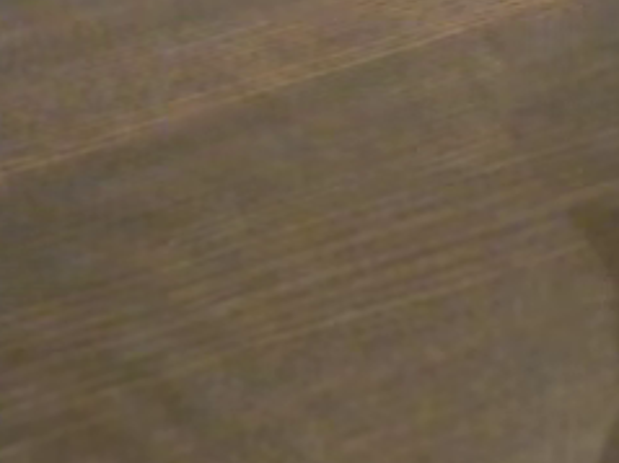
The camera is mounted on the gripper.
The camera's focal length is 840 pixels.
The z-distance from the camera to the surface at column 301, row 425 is 34 centimeters.
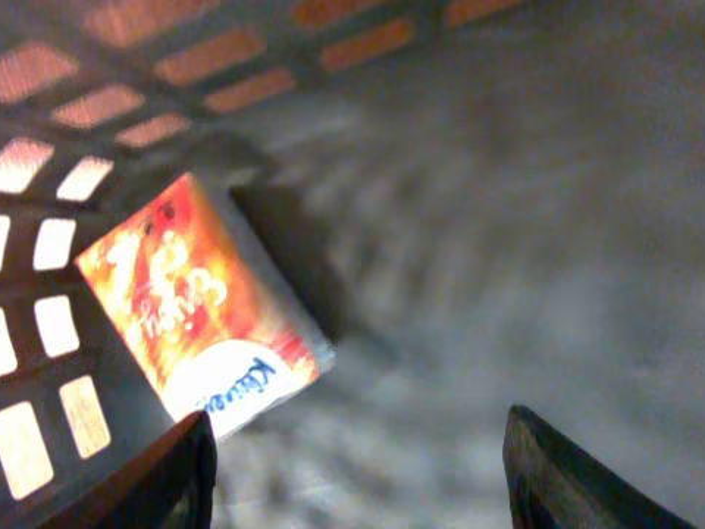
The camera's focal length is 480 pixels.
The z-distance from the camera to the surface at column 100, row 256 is 20 centimeters.
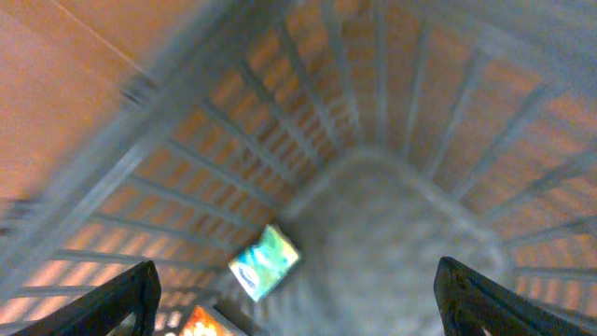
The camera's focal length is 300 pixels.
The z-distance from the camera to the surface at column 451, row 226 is 37 centimeters.
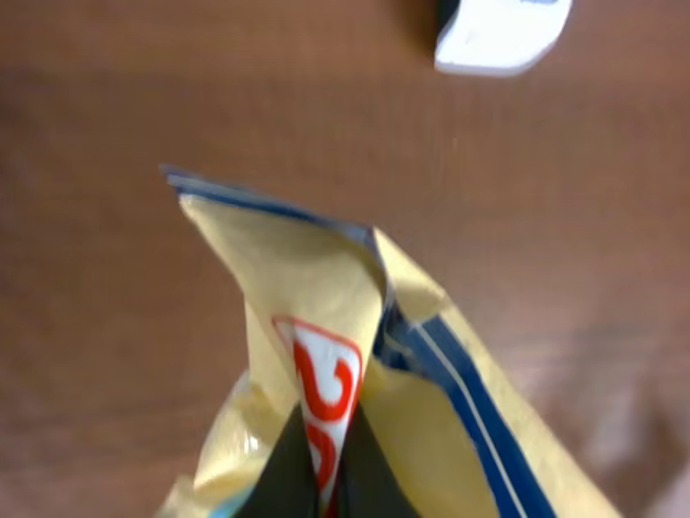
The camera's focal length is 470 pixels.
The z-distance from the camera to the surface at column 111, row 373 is 33 centimeters.
